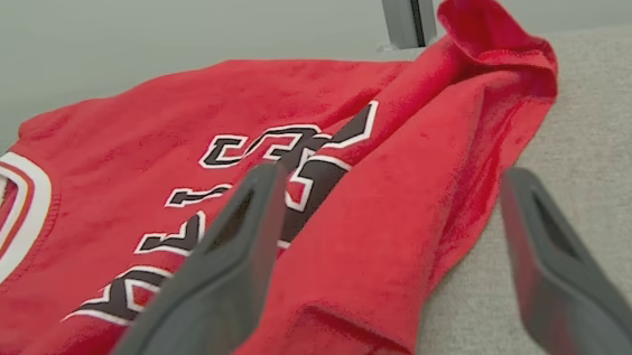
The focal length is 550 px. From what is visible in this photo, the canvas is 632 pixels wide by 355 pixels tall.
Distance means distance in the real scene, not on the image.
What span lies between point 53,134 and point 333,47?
1.461ft

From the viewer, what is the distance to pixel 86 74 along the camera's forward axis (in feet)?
2.898

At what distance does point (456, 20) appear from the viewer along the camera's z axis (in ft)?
0.938

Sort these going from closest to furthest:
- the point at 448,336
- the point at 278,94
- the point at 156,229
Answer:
the point at 448,336, the point at 156,229, the point at 278,94

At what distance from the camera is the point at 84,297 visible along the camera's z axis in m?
0.257

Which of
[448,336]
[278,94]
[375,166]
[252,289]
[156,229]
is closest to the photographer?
[252,289]

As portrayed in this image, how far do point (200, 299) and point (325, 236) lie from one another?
11.8 centimetres

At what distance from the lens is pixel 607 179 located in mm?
229

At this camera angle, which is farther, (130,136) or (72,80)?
(72,80)

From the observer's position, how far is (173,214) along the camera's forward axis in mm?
289

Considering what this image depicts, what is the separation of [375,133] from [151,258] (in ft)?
0.375

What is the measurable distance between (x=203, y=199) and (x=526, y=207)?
0.712 ft

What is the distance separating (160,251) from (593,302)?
0.712ft

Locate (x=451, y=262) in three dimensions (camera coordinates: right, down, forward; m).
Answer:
(0.053, 0.033, 0.212)

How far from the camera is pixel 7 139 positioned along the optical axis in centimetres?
44.7

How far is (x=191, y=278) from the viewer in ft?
0.270

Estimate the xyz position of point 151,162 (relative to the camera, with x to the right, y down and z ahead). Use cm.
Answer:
(-9.0, -0.9, 32.1)

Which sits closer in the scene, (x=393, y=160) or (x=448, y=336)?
(x=448, y=336)

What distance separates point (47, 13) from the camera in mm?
834

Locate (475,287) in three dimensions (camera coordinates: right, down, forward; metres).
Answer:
(0.060, 0.042, 0.203)

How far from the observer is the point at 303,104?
1.035ft

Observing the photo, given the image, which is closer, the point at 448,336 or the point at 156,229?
the point at 448,336

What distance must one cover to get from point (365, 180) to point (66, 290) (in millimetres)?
147
